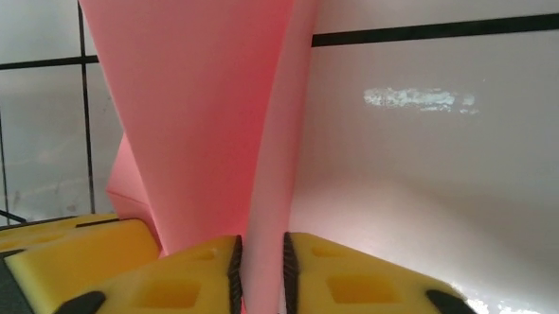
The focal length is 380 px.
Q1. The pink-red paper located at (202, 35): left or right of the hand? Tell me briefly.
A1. Left.

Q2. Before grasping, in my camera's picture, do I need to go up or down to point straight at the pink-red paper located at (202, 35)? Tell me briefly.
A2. I'd say up.

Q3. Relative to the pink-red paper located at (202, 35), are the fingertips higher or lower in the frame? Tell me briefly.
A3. The fingertips are lower in the frame.

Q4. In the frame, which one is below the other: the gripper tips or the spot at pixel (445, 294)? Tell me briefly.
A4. In the frame, the spot at pixel (445, 294) is below the gripper tips.

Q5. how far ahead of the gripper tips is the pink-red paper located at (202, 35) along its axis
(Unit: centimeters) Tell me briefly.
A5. About 4.6 cm.

